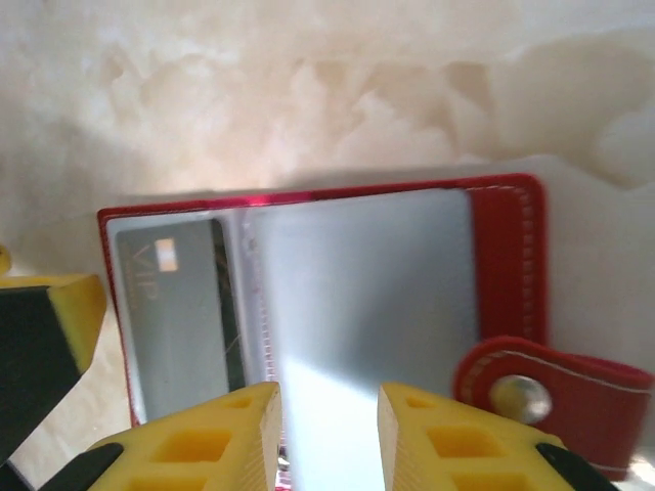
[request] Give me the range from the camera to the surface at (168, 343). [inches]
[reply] 5.7 in
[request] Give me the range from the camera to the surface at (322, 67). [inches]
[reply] 4.3 in
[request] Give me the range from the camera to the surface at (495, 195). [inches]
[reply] 3.5 in
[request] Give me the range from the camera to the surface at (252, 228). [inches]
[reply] 4.6 in
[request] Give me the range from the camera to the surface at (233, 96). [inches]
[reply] 4.9 in
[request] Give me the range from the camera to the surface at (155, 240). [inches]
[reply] 5.5 in
